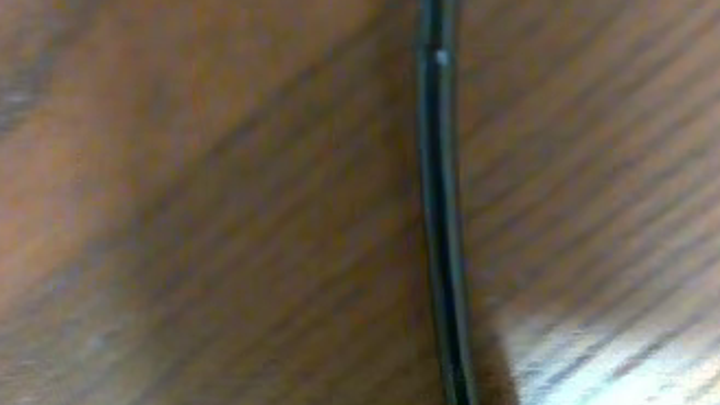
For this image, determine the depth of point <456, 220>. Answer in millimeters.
90
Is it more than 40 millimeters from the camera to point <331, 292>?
yep
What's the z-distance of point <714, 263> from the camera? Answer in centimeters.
8.9
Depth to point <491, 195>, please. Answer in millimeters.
90
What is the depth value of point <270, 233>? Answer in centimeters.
9.3
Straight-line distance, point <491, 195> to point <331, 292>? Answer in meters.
0.024
